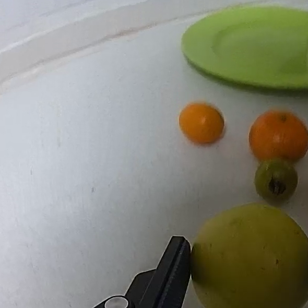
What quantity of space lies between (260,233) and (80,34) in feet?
1.30

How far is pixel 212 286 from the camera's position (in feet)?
0.34

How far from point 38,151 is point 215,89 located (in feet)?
0.58

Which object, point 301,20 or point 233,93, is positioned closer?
point 233,93

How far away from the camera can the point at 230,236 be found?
0.346 ft

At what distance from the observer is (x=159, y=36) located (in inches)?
16.47

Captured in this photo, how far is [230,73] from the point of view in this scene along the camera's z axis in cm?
28.6

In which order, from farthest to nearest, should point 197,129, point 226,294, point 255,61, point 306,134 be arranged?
point 255,61 → point 197,129 → point 306,134 → point 226,294

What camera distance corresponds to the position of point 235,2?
1.540 ft

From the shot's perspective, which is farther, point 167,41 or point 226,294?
point 167,41

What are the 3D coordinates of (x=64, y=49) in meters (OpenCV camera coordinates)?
(-0.132, -0.142, 0.423)

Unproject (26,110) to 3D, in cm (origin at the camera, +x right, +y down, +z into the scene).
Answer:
(-14.7, -4.8, 34.1)

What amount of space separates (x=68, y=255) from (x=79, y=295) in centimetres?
2.9

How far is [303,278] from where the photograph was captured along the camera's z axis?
96 mm

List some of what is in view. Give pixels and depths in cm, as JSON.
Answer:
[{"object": "big yellow-green citrus", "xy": [252, 267], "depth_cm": 9.6}, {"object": "green plate", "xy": [204, 59], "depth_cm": 31.4}]

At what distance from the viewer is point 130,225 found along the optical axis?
20.5cm

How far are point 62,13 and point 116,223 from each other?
1.064 feet

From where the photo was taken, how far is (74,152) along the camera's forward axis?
26.9 centimetres
